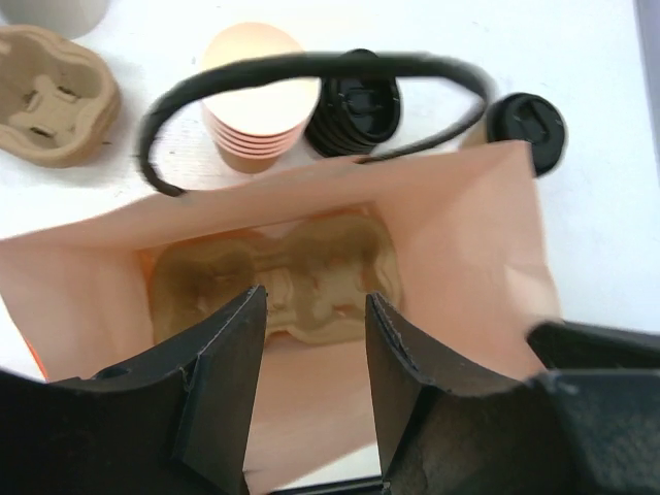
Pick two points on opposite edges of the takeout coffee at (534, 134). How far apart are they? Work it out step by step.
Physical size ~ 8.5 cm
Edges: (486, 115), (564, 146)
Size in pixels = sqrt((564 - 486)**2 + (146 - 115)**2) = 84 px
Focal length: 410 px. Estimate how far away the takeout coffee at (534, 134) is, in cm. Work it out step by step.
Depth = focal length * physical size / size in pixels = 410 * 8.5 / 84 = 41.5 cm
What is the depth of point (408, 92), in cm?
48.4
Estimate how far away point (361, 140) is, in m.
0.388
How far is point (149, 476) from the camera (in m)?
0.063
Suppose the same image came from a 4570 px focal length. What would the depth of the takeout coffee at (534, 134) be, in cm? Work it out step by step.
Depth = focal length * physical size / size in pixels = 4570 * 8.5 / 84 = 462.4 cm
